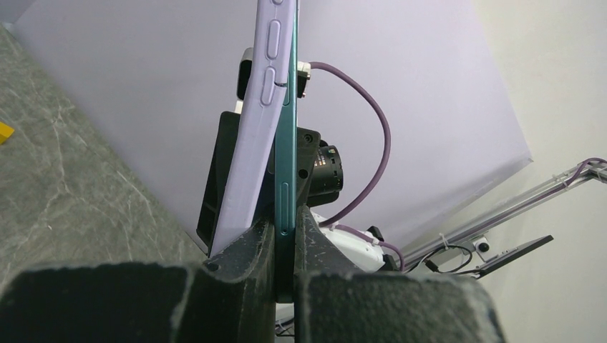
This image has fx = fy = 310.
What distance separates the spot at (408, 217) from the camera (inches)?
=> About 34 inches.
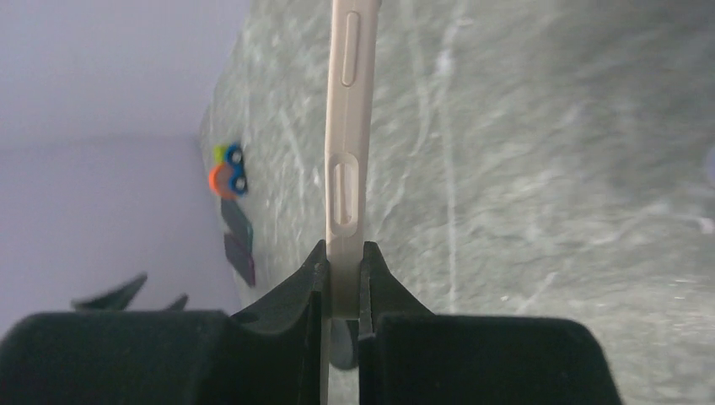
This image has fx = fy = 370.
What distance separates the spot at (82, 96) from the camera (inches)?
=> About 25 inches.
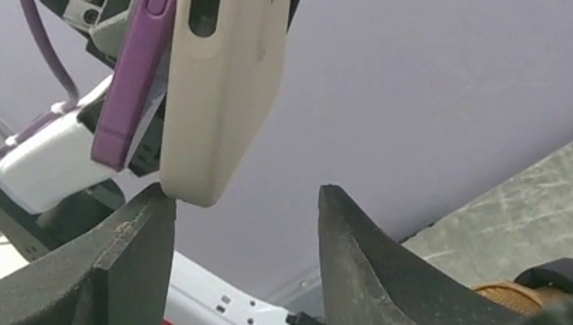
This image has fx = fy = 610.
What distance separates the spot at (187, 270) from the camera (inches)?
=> About 23 inches.
